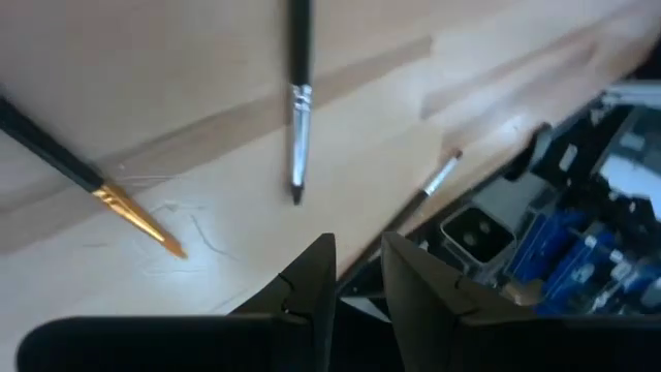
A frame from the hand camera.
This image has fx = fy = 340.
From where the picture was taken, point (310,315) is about 57 millimeters away.
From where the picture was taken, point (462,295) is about 65 millimeters away.
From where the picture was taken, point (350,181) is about 164 millimeters away.
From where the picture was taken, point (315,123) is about 128 millimeters away.
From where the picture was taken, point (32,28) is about 66 millimeters away.
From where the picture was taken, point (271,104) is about 111 millimeters away.
